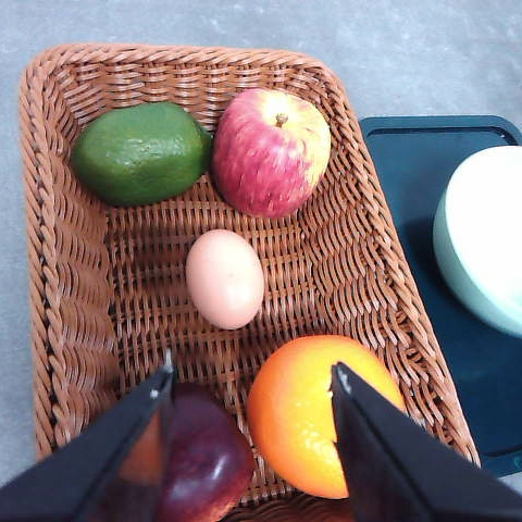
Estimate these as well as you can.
[request] Would pushing the apple at (271, 151) away from the green fruit at (141, 153) send it rightward in this image?
[reply] Yes.
[request] In a mirror-image copy of this picture, where would the apple at (271, 151) be relative to the green fruit at (141, 153): left or right?
[reply] Left.
